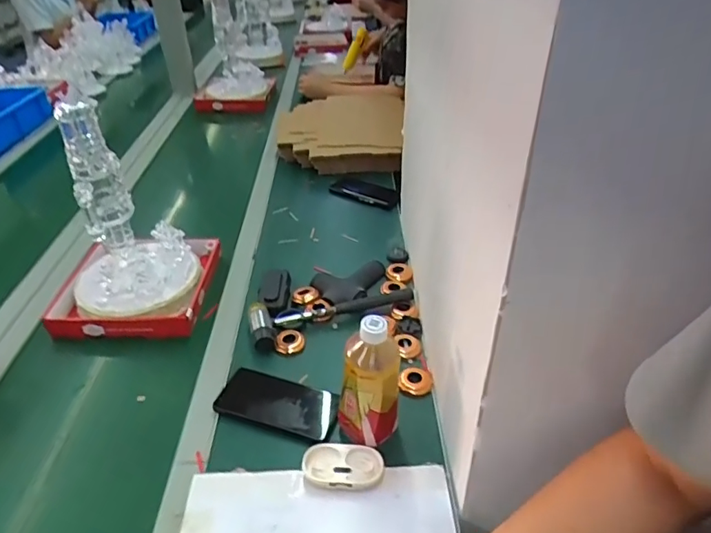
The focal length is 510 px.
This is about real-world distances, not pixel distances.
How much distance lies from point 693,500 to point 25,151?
5.080ft

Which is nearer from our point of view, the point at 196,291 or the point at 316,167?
the point at 196,291

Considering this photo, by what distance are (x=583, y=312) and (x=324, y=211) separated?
78.3cm

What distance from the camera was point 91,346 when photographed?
2.754ft

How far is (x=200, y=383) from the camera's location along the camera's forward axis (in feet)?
2.35

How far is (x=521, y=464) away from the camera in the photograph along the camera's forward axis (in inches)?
20.25

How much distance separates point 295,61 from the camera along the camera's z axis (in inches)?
86.99

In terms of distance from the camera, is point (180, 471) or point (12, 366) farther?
point (12, 366)

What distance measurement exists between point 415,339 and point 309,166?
645 millimetres

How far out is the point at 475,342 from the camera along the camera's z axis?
533 millimetres

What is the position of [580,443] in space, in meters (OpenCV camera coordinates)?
(0.214, 0.169, 0.489)

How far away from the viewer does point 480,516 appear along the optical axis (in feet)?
1.90

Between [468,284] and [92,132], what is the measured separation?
23.27 inches

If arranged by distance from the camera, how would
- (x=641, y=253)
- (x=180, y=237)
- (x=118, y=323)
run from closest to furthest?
(x=641, y=253), (x=118, y=323), (x=180, y=237)

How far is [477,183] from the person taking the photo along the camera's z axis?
1.394 feet

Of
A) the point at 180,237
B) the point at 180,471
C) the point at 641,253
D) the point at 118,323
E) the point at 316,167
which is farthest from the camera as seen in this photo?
the point at 316,167

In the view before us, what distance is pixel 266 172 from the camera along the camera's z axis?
130.8cm

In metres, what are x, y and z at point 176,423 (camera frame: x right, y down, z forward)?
(-0.269, 0.236, 0.774)

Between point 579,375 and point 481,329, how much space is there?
10.2 centimetres

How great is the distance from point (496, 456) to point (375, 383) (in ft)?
0.49

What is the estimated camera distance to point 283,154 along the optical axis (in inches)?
52.15

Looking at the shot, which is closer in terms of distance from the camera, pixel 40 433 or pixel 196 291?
pixel 40 433

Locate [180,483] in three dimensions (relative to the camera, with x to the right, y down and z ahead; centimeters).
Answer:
(-21.0, 26.1, 62.0)
